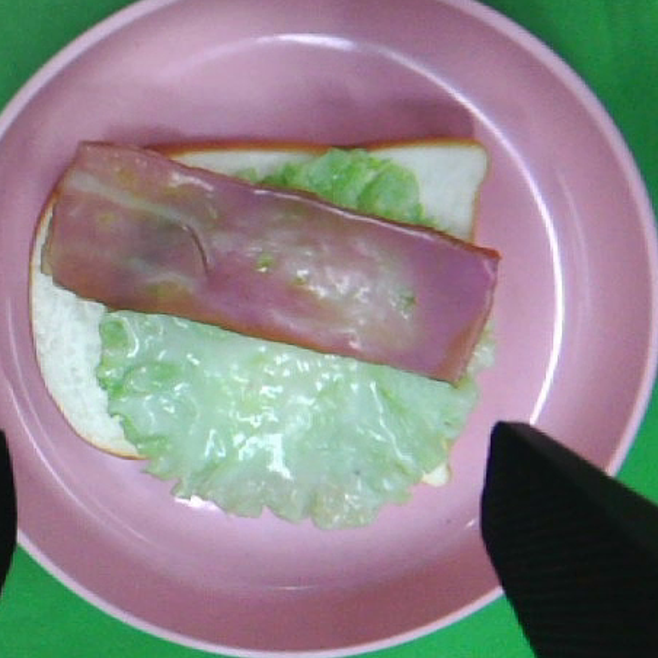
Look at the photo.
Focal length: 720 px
You point straight at the white bread slice at (449, 166) after moving 6 cm to the right and 3 cm up.
The bacon strip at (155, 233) is positioned to the gripper's left.
The axial distance from the jaws to the white bread slice at (449, 166) is 10 cm.
Depth-wise, along the approach, the bacon strip lies in front of the fingers by 9 cm.
